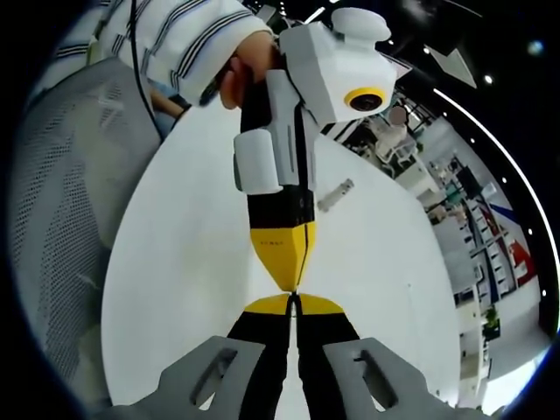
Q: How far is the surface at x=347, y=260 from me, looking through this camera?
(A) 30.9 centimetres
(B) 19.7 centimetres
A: (A)
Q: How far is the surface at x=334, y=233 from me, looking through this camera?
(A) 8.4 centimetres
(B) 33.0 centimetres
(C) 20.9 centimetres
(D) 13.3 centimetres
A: (B)
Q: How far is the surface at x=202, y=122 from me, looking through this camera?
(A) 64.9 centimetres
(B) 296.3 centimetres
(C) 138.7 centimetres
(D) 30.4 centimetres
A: (D)
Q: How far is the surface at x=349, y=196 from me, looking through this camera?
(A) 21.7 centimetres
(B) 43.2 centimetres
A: (B)
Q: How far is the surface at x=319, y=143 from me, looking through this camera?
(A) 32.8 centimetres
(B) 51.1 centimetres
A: (B)
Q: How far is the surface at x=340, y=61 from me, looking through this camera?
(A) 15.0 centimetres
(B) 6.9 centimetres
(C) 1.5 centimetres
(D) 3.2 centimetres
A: (B)
